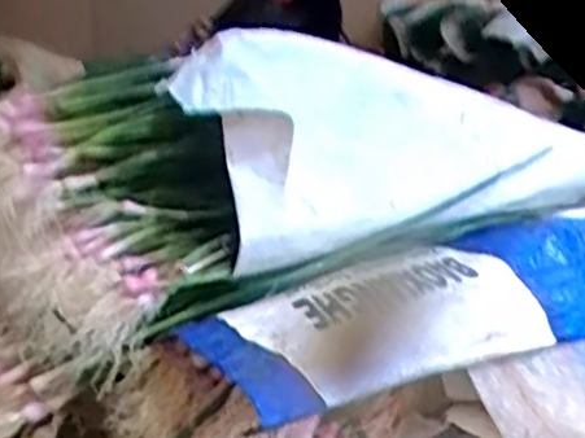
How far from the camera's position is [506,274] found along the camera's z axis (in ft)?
2.201

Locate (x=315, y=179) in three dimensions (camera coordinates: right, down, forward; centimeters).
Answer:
(1.9, -3.1, 64.7)

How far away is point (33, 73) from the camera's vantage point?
1.665 metres

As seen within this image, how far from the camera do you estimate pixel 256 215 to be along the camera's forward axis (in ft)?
2.061

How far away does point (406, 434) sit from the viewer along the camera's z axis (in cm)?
63.5

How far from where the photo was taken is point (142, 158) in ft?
2.254

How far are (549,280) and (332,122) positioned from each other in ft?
0.783

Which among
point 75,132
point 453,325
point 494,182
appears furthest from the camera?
point 494,182

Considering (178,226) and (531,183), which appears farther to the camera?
(531,183)

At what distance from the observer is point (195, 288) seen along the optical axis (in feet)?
2.053

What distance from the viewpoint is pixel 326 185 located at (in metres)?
0.653

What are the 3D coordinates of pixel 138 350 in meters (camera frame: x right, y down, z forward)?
(-0.117, 0.100, 0.614)

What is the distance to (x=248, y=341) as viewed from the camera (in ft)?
1.801

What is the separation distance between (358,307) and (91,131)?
0.272m

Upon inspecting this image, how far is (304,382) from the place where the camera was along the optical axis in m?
0.525

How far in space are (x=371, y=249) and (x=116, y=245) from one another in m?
0.213

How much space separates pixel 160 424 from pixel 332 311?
15.1 cm

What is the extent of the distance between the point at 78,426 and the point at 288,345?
0.868ft

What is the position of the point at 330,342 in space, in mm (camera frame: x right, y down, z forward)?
(27, 87, 574)

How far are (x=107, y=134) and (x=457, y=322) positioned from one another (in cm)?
32.5

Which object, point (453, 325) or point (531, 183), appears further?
point (531, 183)

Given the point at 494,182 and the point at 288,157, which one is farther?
the point at 494,182

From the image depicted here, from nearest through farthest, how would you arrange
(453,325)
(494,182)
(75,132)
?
(453,325)
(75,132)
(494,182)
